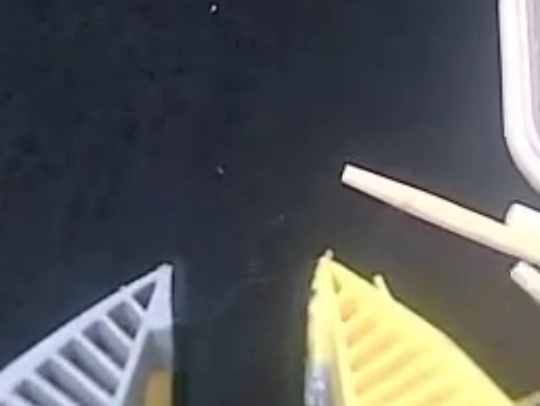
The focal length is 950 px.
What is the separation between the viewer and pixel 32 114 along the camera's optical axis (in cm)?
19.3

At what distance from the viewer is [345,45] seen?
0.215 metres

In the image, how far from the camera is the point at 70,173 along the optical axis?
7.47 inches

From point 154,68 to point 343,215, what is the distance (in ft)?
0.168

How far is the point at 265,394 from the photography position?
17.9cm

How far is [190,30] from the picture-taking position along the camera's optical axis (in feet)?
0.686

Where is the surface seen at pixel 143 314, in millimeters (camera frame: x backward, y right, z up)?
(-125, -16, -14)

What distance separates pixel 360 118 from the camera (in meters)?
0.208

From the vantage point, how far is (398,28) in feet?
0.720

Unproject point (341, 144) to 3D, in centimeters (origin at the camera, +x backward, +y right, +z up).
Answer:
(-20.5, 1.5, 1.3)

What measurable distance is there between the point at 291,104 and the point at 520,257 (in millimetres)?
58

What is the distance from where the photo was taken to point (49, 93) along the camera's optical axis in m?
0.196

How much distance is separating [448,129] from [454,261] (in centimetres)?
3.2

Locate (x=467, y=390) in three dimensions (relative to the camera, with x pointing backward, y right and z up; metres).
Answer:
(-0.107, 0.022, -0.021)

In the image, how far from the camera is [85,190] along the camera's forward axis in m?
0.189

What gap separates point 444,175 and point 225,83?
0.051 meters

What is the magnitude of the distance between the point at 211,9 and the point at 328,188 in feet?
0.162
